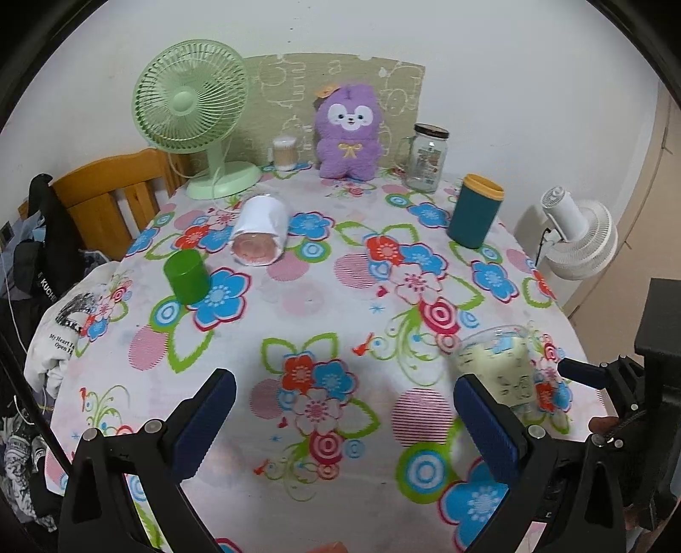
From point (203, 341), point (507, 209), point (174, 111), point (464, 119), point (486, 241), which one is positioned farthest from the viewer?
point (507, 209)

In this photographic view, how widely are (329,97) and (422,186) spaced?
28.1 centimetres

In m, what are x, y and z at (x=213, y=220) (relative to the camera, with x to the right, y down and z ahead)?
(-0.224, -0.132, 0.400)

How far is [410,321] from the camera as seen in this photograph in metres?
0.281

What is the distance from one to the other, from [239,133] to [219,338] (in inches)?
20.71

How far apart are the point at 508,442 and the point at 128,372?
0.324m

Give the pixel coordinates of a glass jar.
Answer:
(428,158)

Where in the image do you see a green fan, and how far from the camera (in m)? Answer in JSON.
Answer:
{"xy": [194, 111], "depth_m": 0.290}

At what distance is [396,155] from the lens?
0.584m

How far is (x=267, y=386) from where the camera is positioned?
22.2 centimetres

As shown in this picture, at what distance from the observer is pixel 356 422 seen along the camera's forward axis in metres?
0.205

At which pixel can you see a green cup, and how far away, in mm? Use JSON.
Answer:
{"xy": [187, 277], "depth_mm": 253}

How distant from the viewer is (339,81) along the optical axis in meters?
0.440

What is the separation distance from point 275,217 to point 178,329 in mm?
178

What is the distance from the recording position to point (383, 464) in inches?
7.08

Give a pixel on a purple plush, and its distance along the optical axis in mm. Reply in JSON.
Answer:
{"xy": [349, 132], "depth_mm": 453}

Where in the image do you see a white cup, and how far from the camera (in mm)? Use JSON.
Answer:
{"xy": [258, 236], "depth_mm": 295}

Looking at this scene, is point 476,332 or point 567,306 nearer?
point 476,332

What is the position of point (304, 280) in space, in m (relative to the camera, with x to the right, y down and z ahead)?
(-0.045, -0.019, 0.313)

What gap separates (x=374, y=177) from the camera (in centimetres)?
53.4

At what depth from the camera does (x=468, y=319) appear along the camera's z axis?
287 millimetres

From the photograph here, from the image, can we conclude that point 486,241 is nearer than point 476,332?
No

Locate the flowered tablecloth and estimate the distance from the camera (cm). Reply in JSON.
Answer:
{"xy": [324, 306], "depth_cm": 28.8}
